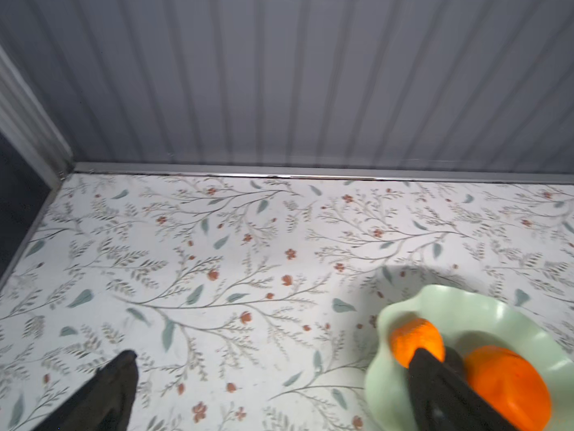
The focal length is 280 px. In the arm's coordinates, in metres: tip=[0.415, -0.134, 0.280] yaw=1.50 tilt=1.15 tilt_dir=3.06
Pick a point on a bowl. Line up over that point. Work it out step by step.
Bowl: at (495, 314)
Going straight down, the gripper lands at: (263, 422)
Error right in the image ≈ 0.270 m
Error up in the image ≈ 0.090 m
Image right, in the arm's axes = (cos(yaw), sin(yaw)) = (cos(1.50), sin(1.50)) = (0.071, 0.997)
Image up, in the arm's axes = (-sin(yaw), cos(yaw)) = (-0.997, 0.071)
Move = error right × image right + error up × image up = 0.270 × (0.071, 0.997) + 0.090 × (-0.997, 0.071) = (-0.071, 0.276) m
Target = tip + move = (0.415, -0.134) + (-0.071, 0.276) = (0.344, 0.142) m
Length of the move = √((-0.071)² + 0.276²) = 0.285 m
Lined up before moving (within 0.02 m)? 0.285 ≥ 0.02, so no
